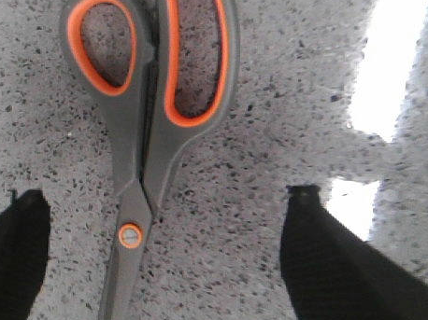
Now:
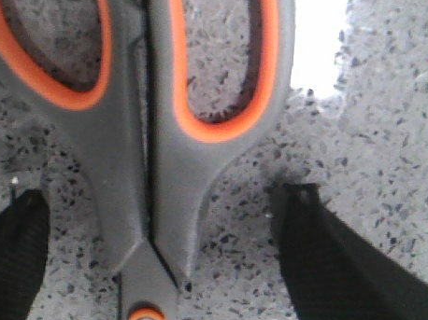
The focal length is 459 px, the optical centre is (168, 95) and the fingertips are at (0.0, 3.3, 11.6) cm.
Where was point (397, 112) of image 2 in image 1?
[300, 129]
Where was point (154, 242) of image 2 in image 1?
[143, 183]
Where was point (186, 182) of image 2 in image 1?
[165, 148]
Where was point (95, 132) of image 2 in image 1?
[119, 110]
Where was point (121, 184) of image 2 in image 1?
[128, 144]
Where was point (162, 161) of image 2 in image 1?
[153, 134]
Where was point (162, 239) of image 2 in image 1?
[147, 181]
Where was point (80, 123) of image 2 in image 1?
[111, 104]
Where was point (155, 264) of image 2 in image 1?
[141, 197]
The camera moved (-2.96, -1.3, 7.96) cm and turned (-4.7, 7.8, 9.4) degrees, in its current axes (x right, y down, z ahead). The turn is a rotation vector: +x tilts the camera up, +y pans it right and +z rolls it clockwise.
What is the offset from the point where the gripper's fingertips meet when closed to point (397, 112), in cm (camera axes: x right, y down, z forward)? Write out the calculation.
In image 1: (300, 129)
Lens distortion: small
With the camera's turn undone = (300, 129) rotated by (4.7, -7.8, -9.4) degrees = (235, 75)
Parallax in x = 235 - 397 = -162 px
Pixels from centre = 235 - 168 = 67 px
Depth = (focal length × move right - pixels from centre × move ahead) / parallax = (459 × (-2.96) - 67 × 7.96) / (-162) = (-1358.64 - 533.32) / (-162) = -1891.96 / (-162) = 11.7 cm
Right of the camera = (x - centre x) × depth / focal length = (397 - 168) × 11.7 / 459 = 5.8 cm
Down from the camera = (y - centre y) × depth / focal length = (112 - 95) × 11.7 / 459 = 0.4 cm
Offset = (right, down, depth) - fingertips = (5.8, 0.4, 11.7) - (0.0, 3.3, 11.6) = (5.8, -2.9, 0.1) cm
Between the fingers? no
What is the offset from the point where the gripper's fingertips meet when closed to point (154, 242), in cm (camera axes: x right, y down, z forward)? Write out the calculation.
In image 1: (143, 183)
Lens distortion: small
With the camera's turn undone = (143, 183) rotated by (4.7, -7.8, -9.4) degrees = (92, 154)
Parallax in y = 154 - 242 = -88 px
Pixels from centre = 154 - 95 = 59 px
Depth = (focal length × move down - pixels from centre × move ahead) / parallax = (459 × (-1.3) - 59 × 7.96) / (-88) = (-596.7 - 469.64) / (-88) = -1066.34 / (-88) = 12.1 cm
Right of the camera = (x - centre x) × depth / focal length = (154 - 168) × 12.1 / 459 = -0.4 cm
Down from the camera = (y - centre y) × depth / focal length = (242 - 95) × 12.1 / 459 = 3.9 cm
Offset = (right, down, depth) - fingertips = (-0.4, 3.9, 12.1) - (0.0, 3.3, 11.6) = (-0.4, 0.6, 0.5) cm
Between the fingers? yes
